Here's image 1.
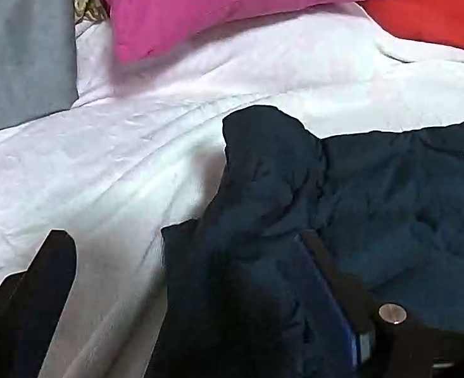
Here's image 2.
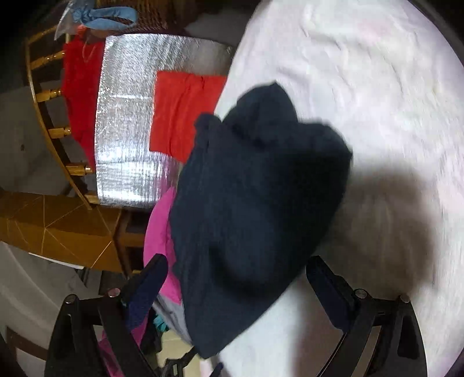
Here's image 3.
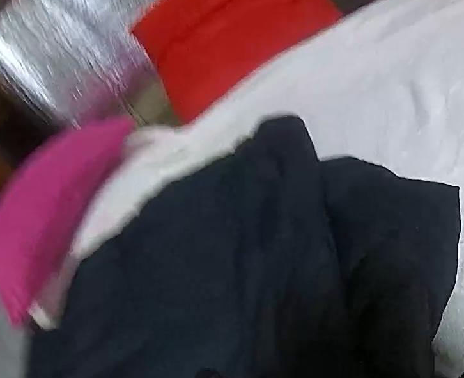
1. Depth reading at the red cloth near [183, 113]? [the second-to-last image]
The distance between the lens and the red cloth near [183, 113] is 63.1 cm.
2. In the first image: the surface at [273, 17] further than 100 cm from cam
Nope
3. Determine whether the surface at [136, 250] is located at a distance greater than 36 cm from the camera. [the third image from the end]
Nope
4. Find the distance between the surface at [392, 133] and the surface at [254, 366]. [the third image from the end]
The estimated distance from the surface at [254, 366] to the surface at [392, 133] is 19.8 cm.
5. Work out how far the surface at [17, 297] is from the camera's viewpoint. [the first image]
The surface at [17, 297] has a depth from the camera of 7.8 cm.
